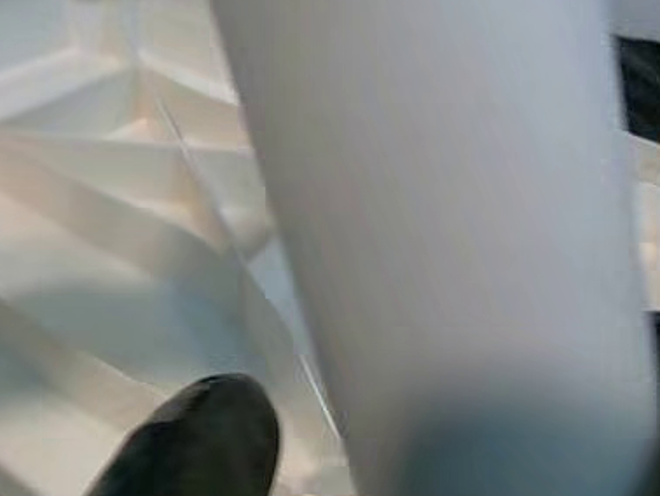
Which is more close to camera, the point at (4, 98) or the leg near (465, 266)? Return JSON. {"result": "leg near (465, 266)"}
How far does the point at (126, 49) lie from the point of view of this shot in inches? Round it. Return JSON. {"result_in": 18}
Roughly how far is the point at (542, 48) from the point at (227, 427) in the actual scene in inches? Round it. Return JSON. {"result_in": 2}
